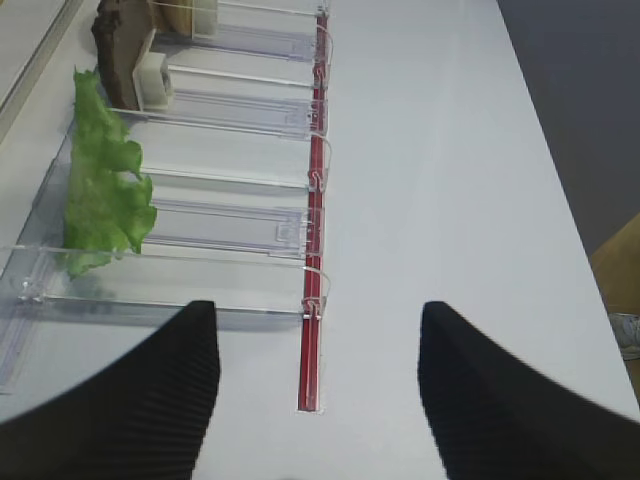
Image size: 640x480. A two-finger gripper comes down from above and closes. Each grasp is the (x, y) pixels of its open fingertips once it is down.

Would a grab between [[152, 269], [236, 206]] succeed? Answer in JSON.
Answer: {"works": false, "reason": "misses"}

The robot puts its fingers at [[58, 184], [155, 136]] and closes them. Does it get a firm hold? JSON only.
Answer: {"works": true}

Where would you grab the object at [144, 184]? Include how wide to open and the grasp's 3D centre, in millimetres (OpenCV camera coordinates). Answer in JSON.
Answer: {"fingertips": [[50, 190], [149, 131]], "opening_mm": 61, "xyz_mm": [-117, -35, 262]}

